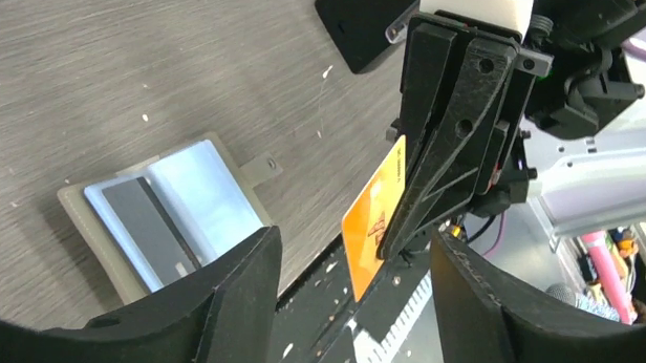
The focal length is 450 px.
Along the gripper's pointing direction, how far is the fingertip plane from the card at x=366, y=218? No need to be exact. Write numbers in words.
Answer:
four centimetres
